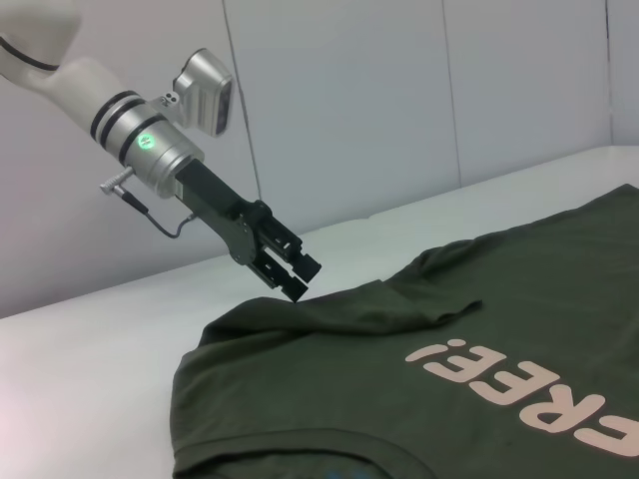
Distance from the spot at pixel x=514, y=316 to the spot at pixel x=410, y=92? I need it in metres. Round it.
0.62 m

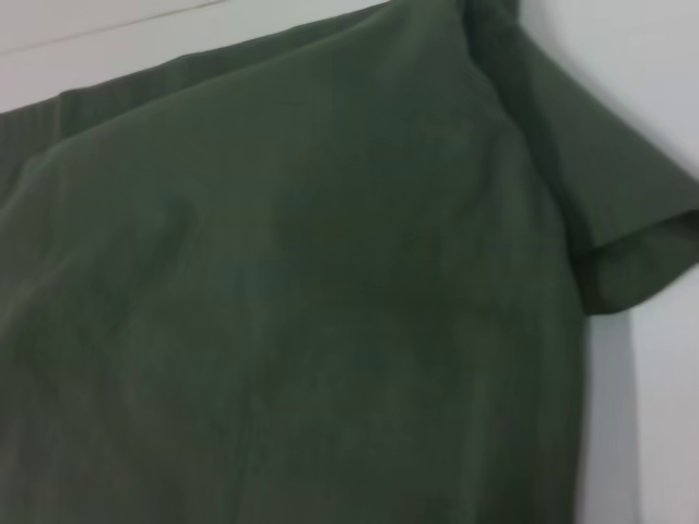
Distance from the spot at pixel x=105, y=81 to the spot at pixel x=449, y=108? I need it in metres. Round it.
0.21 m

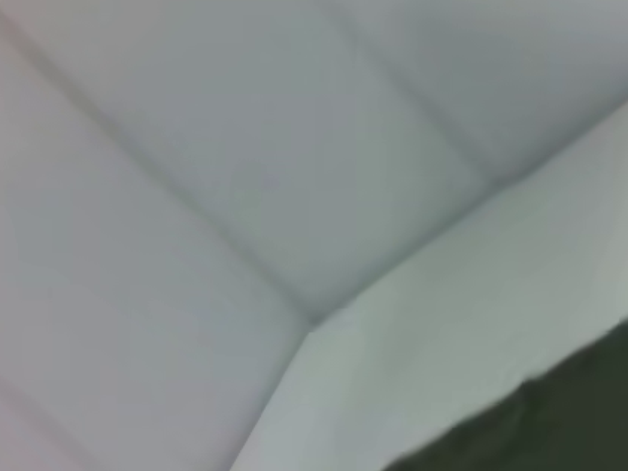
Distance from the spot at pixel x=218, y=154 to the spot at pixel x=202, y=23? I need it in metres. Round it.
0.19 m

